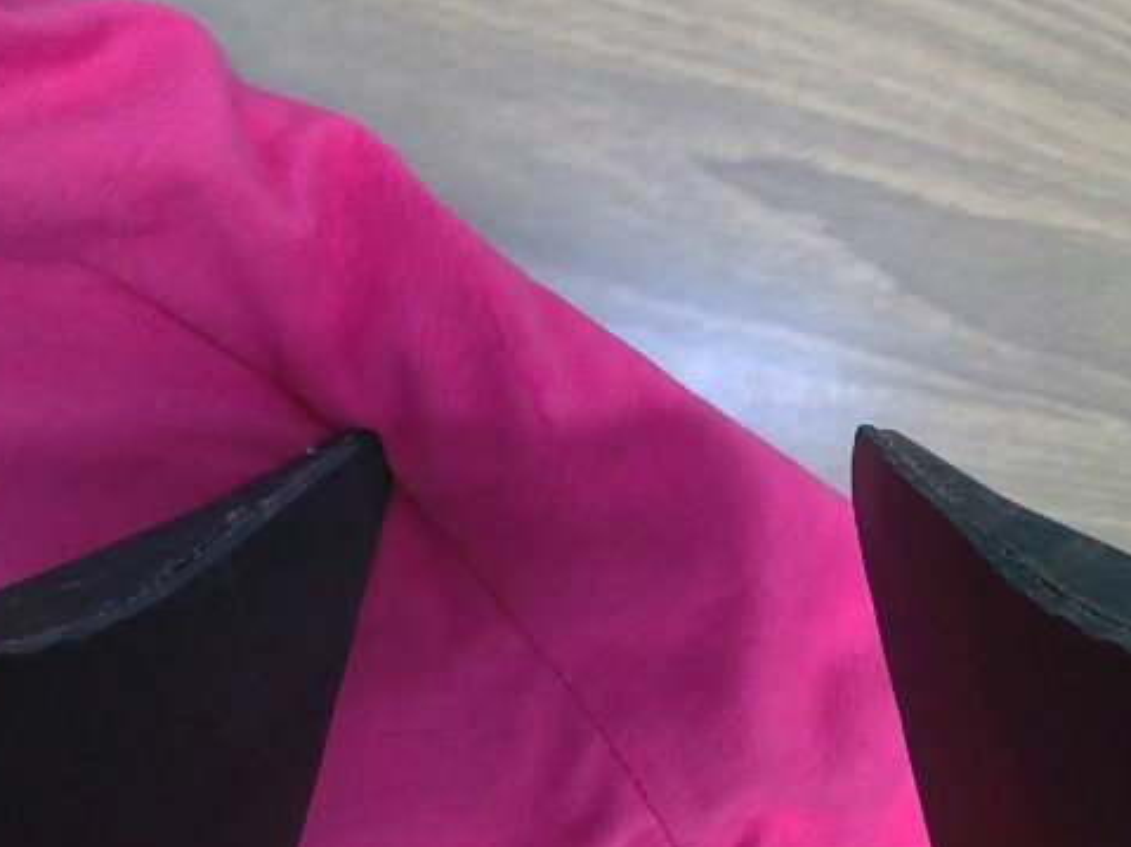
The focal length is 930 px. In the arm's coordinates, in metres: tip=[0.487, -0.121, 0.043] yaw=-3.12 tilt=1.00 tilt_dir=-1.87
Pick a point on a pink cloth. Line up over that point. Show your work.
Pink cloth: at (171, 274)
Spot straight below the gripper: (592, 442)
Error right in the image ≈ -0.065 m
Error up in the image ≈ 0.027 m
Image right, in the arm's axes = (cos(yaw), sin(yaw)) = (cos(-3.12), sin(-3.12)) = (-1.000, -0.022)
Image up, in the arm's axes = (-sin(yaw), cos(yaw)) = (0.022, -1.000)
Move = error right * image right + error up * image up = -0.065 * (-1.000, -0.022) + 0.027 * (0.022, -1.000) = (0.066, -0.026) m
New position = tip + move = (0.487, -0.121) + (0.066, -0.026) = (0.553, -0.147) m
Length of the move = sqrt(0.066^2 + (-0.026)^2) = 0.071 m
Lined up to begin with (within 0.02 m)? 0.071 >= 0.02, so no
